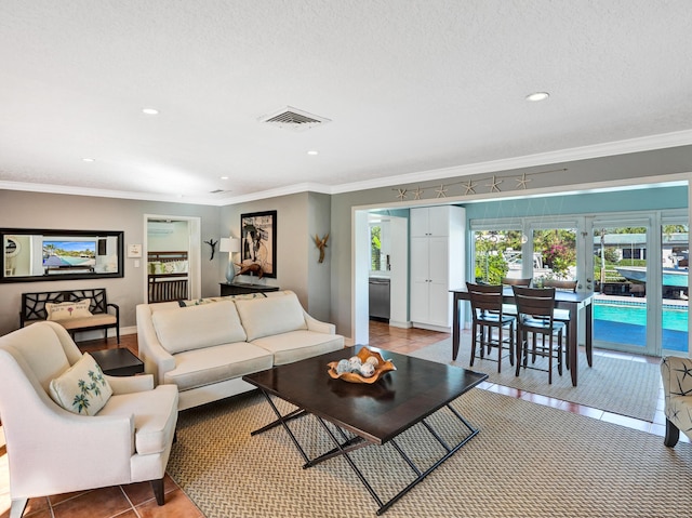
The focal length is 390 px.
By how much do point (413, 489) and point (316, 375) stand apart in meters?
0.98

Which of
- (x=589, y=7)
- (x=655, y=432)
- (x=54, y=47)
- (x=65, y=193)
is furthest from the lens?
(x=65, y=193)

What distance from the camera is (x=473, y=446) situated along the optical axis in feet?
9.16

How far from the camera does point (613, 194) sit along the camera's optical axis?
5348mm

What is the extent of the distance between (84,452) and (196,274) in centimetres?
552

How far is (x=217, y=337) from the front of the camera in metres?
3.82

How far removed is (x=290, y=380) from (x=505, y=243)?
195 inches

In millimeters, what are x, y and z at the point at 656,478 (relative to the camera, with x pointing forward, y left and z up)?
(2391, -1891, -1335)

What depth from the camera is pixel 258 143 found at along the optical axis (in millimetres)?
3521

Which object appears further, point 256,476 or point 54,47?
point 256,476

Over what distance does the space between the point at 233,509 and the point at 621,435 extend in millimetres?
2793

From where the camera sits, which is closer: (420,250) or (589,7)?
(589,7)

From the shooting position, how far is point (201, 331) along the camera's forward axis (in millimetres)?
3738

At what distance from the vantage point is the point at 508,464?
8.39 feet

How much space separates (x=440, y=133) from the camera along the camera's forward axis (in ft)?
10.6

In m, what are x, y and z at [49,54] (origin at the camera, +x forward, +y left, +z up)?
(1.92, 1.45, 1.00)

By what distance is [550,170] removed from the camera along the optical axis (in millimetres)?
3881

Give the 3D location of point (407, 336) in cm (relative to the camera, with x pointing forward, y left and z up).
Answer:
(626, -97, -124)

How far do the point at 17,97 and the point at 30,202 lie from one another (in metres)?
4.03

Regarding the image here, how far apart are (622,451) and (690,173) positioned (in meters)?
2.24

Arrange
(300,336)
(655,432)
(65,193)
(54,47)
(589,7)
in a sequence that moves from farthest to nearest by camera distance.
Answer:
(65,193) → (300,336) → (655,432) → (54,47) → (589,7)

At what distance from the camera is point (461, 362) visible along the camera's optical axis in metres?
4.86

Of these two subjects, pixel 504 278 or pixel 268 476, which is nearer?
pixel 268 476
